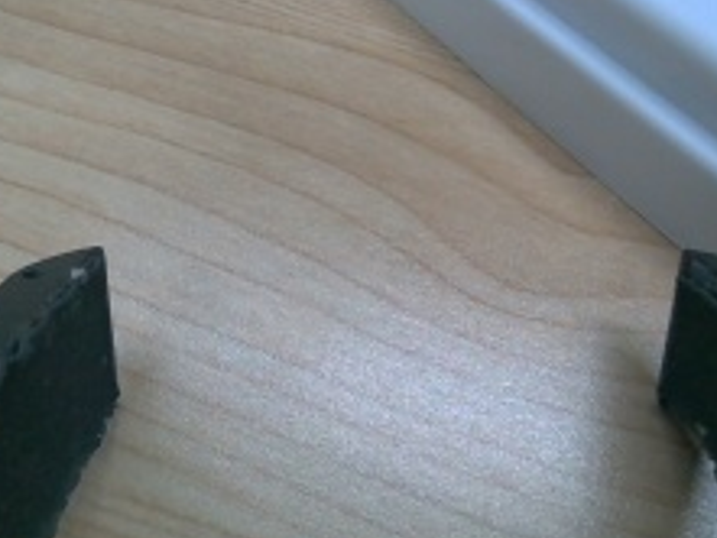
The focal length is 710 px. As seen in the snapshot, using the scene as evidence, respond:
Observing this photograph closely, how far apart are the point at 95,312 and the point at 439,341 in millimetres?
53

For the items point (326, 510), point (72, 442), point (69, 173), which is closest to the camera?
point (72, 442)

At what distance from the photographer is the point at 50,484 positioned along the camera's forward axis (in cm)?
7.3

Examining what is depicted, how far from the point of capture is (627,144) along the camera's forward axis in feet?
0.380

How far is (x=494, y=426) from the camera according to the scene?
0.106 meters

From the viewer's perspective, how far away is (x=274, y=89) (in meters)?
0.131

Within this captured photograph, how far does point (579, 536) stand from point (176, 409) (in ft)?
0.197

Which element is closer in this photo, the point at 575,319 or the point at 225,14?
the point at 575,319

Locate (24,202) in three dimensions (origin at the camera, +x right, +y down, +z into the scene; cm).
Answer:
(-5.8, -1.2, 11.9)

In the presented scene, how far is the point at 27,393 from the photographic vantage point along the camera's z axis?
0.222 ft

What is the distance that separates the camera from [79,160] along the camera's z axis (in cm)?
12.3

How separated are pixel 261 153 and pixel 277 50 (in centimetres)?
2.5

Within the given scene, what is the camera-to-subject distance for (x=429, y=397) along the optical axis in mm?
107

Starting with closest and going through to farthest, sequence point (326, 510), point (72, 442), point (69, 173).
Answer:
point (72, 442), point (326, 510), point (69, 173)

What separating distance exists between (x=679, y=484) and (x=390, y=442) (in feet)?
0.136

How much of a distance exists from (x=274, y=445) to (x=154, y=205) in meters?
0.046

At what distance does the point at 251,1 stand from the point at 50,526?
10.7 centimetres

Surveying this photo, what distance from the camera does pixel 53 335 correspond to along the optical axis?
0.073 metres

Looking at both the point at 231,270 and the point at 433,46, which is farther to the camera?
the point at 433,46

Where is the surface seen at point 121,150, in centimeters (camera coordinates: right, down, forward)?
(-4.2, -2.1, 12.4)

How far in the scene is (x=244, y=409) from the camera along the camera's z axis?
10.5 cm

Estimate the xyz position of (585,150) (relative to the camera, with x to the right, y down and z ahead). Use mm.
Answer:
(39, -21, 124)
